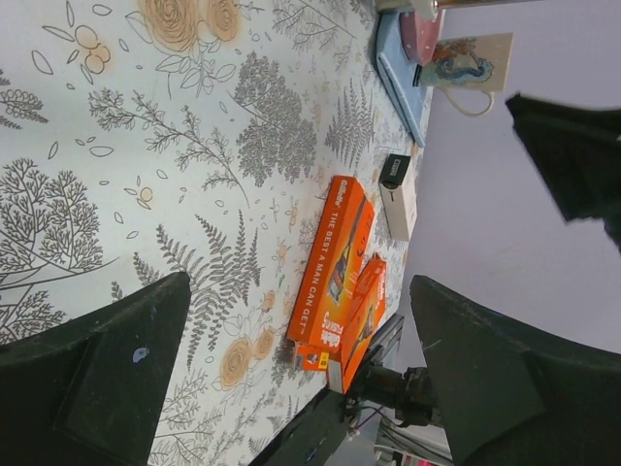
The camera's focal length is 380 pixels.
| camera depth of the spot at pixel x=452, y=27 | 82 cm. |
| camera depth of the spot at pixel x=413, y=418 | 59 cm. |
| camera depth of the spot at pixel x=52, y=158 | 15 cm. |
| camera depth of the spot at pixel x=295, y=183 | 33 cm. |
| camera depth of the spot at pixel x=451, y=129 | 83 cm. |
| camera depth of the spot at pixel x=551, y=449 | 7 cm. |
